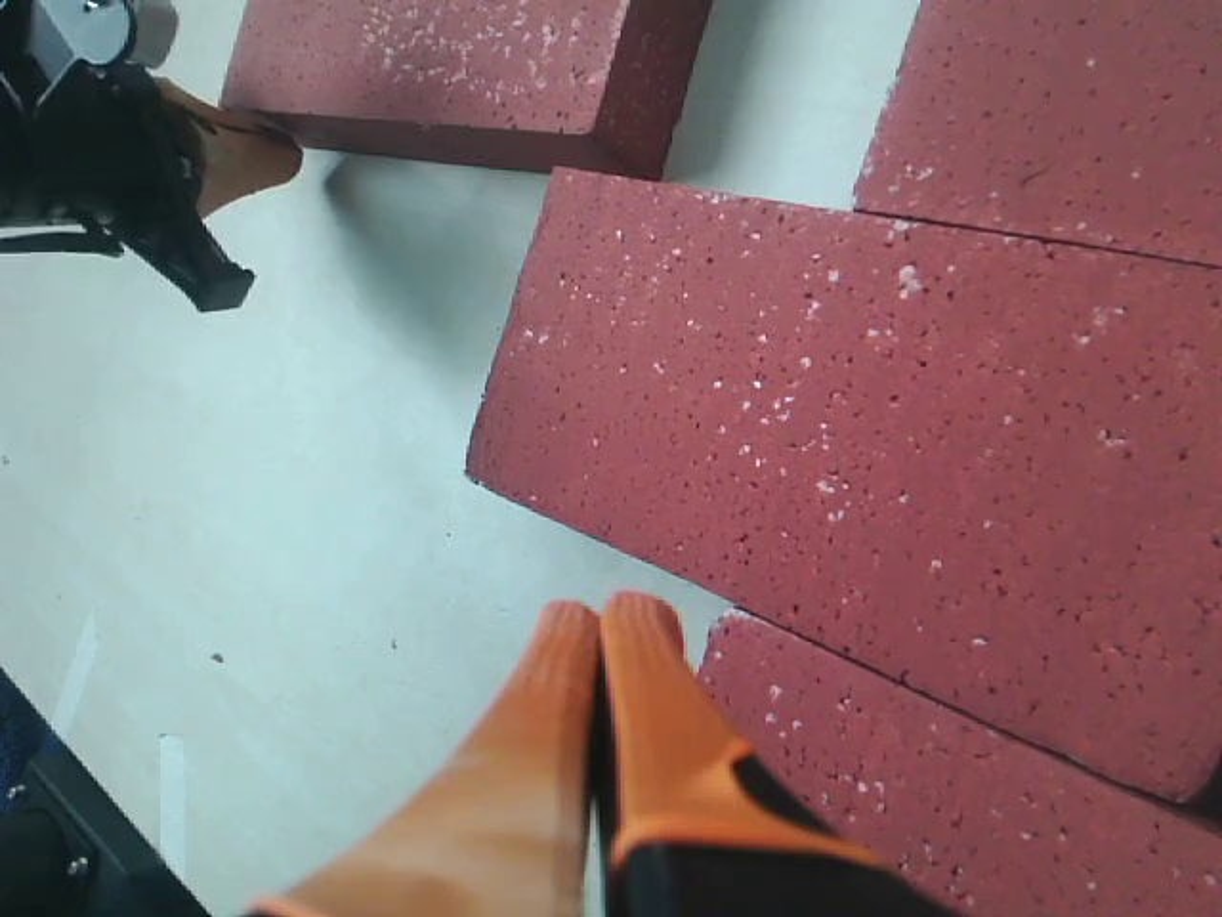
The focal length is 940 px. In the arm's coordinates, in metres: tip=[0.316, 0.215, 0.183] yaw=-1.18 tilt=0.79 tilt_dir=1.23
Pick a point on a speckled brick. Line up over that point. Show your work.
Speckled brick: at (930, 444)
Where the gripper would land: (947, 618)
Error right in the picture ≈ -0.002 m
Error up in the picture ≈ 0.044 m
Picture right, in the arm's axes = (cos(yaw), sin(yaw)) = (cos(-1.18), sin(-1.18)) = (0.381, -0.925)
Picture up, in the arm's axes = (-sin(yaw), cos(yaw)) = (0.925, 0.381)
Move = error right * picture right + error up * picture up = -0.002 * (0.381, -0.925) + 0.044 * (0.925, 0.381) = (0.040, 0.019) m
Goal = tip + move = (0.316, 0.215) + (0.040, 0.019) = (0.356, 0.234) m
Distance to move = sqrt(0.040^2 + 0.019^2) = 0.044 m
Already lined up (within 0.02 m)? 0.044 >= 0.02, so no
